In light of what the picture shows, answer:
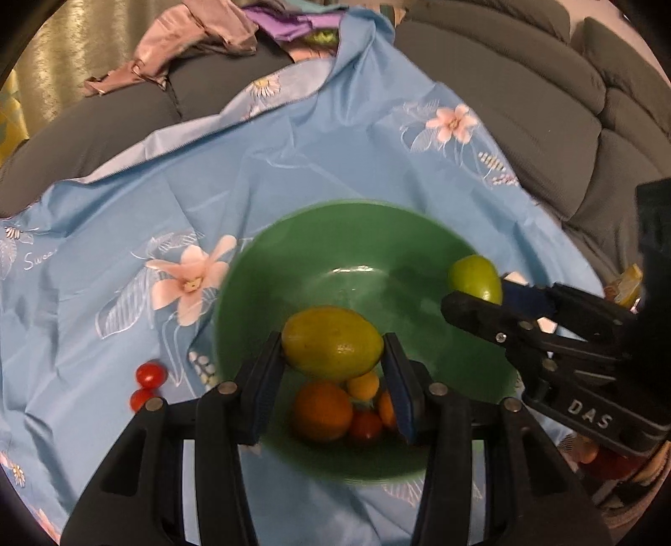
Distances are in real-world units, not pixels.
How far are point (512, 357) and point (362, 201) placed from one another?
167mm

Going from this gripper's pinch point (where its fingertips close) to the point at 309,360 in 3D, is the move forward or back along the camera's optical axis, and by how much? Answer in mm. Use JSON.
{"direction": "back", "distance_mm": 32}

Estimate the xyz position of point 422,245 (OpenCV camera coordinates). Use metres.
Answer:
(0.077, -0.026, 0.219)

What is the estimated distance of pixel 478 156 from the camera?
41.6cm

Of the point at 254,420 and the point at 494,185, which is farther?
the point at 494,185

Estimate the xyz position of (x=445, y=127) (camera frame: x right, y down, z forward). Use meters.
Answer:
(0.231, -0.313, 0.450)

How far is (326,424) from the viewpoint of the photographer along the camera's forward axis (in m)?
0.149

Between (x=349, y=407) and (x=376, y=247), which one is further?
(x=376, y=247)

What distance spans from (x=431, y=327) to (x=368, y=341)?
0.473 feet

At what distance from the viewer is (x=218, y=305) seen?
5.94 inches

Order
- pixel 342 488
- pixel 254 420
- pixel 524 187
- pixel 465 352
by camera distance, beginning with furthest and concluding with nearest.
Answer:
1. pixel 524 187
2. pixel 465 352
3. pixel 342 488
4. pixel 254 420

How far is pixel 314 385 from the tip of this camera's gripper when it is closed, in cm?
5.9

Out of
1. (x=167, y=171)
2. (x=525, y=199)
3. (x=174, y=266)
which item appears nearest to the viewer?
(x=174, y=266)

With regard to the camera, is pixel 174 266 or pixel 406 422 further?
pixel 174 266

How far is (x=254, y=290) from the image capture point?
189 millimetres

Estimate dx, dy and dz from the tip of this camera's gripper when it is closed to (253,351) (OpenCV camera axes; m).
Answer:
(-0.064, 0.024, 0.055)

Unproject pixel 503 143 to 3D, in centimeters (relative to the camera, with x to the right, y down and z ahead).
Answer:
(38.1, -29.9, 44.3)

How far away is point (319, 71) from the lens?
40.6 centimetres

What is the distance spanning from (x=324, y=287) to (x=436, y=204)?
23.6cm

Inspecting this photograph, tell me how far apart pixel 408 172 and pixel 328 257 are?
0.264m

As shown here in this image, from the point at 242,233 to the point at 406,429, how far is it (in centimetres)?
24.9

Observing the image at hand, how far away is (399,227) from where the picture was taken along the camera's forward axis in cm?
22.0

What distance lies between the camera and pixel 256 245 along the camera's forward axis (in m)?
0.180

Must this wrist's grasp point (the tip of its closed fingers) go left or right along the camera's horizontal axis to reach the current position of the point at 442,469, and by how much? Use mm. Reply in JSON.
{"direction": "right", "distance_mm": 25}

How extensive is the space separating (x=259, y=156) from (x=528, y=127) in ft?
1.975

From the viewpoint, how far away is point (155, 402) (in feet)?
0.201

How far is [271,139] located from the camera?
14.21 inches
